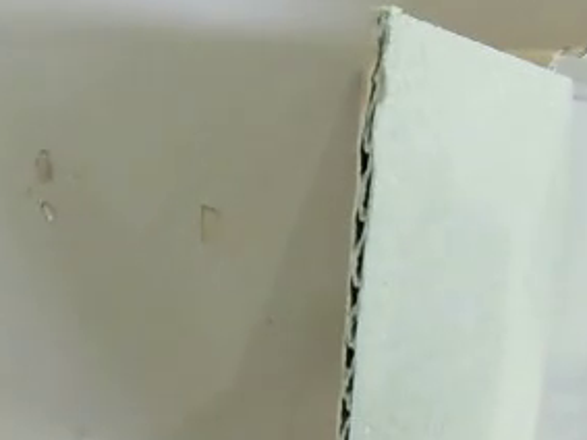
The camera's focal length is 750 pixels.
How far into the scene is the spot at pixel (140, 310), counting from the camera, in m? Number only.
0.250

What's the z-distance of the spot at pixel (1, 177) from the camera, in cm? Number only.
22.5

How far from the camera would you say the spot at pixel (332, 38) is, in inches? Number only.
10.3

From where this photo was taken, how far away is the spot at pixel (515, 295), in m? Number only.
0.141

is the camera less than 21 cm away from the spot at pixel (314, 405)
No

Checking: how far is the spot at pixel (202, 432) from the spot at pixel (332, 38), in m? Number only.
0.150

